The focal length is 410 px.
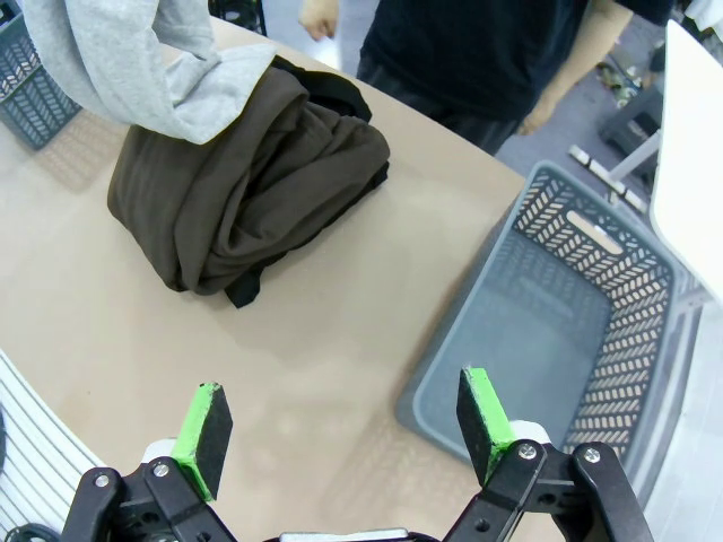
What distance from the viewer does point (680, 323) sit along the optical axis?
153.0 centimetres

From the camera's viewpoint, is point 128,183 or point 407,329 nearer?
point 128,183

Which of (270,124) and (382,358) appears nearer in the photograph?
(270,124)

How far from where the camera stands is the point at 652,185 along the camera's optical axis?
5.928 feet

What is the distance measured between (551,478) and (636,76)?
3106mm

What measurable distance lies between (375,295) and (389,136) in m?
0.23

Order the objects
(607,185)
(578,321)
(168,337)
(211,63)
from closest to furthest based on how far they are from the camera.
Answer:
(211,63), (168,337), (578,321), (607,185)

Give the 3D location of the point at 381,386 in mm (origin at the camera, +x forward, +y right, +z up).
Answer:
(422, 20, -110)

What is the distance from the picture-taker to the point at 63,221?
0.43 metres

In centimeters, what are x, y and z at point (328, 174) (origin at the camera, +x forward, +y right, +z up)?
(37.0, -3.1, 9.9)

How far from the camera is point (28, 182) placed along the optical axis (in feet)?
1.43

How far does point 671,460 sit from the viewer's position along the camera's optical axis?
1231 millimetres

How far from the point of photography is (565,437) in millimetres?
423

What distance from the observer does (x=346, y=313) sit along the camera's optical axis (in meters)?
0.44

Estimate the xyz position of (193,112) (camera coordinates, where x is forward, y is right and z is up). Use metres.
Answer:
(0.290, -0.133, 0.135)

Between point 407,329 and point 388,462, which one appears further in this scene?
point 407,329

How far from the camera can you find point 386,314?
17.67 inches

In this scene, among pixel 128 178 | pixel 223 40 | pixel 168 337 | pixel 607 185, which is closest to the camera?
pixel 128 178

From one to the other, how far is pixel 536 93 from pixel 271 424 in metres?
0.64

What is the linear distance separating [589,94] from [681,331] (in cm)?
141.2

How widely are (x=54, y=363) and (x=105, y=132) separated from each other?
1.057 ft

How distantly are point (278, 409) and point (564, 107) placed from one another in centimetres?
215.8

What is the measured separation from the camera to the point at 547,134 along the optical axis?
5.838 feet
